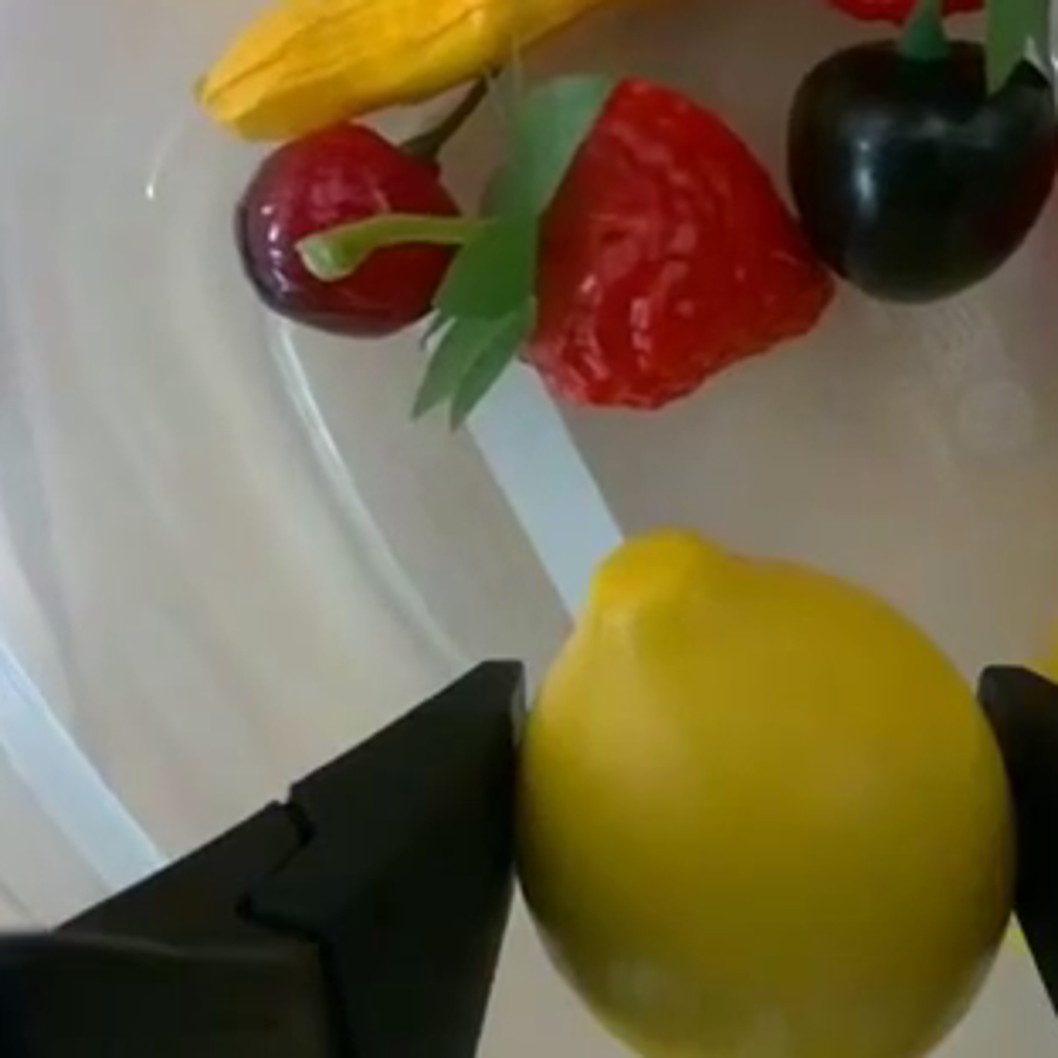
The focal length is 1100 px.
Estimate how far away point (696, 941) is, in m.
0.084
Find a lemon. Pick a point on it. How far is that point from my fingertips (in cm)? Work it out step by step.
Where the fingertips would meet: pixel (756, 712), depth ≈ 11.0 cm
Lemon: pixel (768, 832), depth ≈ 8.2 cm
Forward = object depth - fingertip depth = 8.2 - 11.0 = -2.8 cm
Right of the fingertips ≈ -0.2 cm
Down from the fingertips ≈ 0.4 cm
Total distance = sqrt(forward^2 + right^2 + down^2) = sqrt((-2.8)^2 + (-0.2)^2 + 0.4^2) = 2.8 cm
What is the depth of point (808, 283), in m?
0.120
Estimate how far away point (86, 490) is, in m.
0.201
